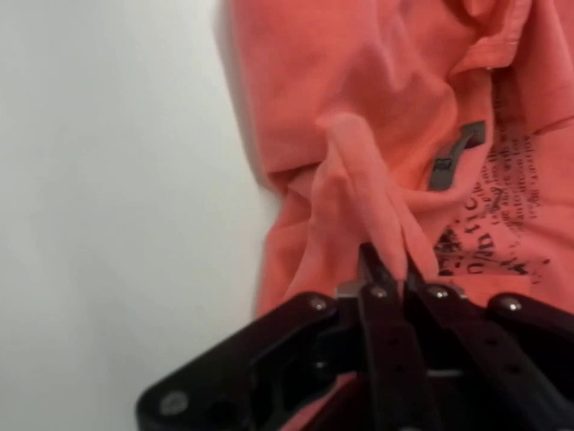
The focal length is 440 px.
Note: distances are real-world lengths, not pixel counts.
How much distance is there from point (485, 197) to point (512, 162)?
0.032 metres

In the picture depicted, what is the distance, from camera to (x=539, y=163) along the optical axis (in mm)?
280

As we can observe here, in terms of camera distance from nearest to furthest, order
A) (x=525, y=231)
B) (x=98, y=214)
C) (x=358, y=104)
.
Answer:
(x=358, y=104) < (x=98, y=214) < (x=525, y=231)

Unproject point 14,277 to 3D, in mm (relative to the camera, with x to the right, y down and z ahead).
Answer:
(-146, 33, 240)

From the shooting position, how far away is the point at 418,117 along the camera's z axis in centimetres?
23.7

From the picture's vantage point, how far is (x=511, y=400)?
7.6 centimetres

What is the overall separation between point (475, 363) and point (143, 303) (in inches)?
8.01

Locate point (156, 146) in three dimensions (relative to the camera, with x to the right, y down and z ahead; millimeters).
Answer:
(-73, -38, 248)

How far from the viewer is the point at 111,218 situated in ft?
0.808

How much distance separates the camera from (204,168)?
9.96 inches

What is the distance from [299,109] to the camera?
0.205 metres

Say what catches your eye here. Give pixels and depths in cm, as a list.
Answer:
- coral sweatshirt (418, 120): 23.8 cm

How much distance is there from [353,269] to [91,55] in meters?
0.184

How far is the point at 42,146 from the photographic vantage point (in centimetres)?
23.8

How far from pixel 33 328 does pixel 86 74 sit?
140mm

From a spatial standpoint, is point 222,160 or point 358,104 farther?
point 222,160

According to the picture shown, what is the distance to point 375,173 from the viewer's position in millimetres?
149

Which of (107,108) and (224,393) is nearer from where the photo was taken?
(224,393)
